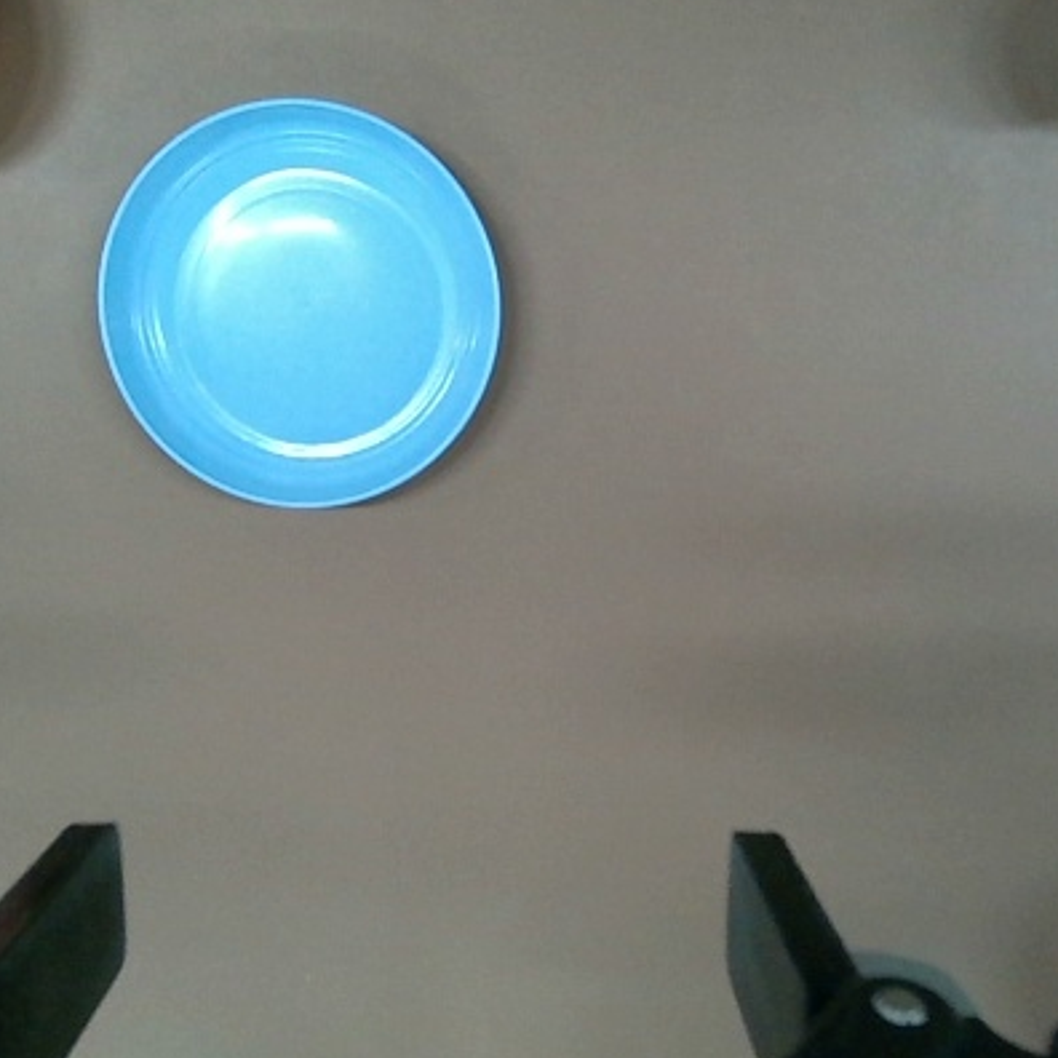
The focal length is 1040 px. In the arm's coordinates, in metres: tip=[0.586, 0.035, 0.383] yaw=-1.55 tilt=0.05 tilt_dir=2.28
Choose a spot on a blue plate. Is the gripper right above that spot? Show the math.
Blue plate: pixel (297, 273)
Where the gripper would land: (505, 484)
Error right in the image: about -0.105 m
Error up in the image: about 0.110 m
Image right, in the arm's axes = (cos(yaw), sin(yaw)) = (cos(-1.55), sin(-1.55)) = (0.021, -1.000)
Image up, in the arm's axes = (-sin(yaw), cos(yaw)) = (1.000, 0.021)
Move = error right * image right + error up * image up = -0.105 * (0.021, -1.000) + 0.110 * (1.000, 0.021) = (0.108, 0.107) m
Target = tip + move = (0.586, 0.035) + (0.108, 0.107) = (0.694, 0.142) m
Length of the move = sqrt(0.108^2 + 0.107^2) = 0.152 m
Lined up (within 0.02 m)? 0.152 >= 0.02, so no
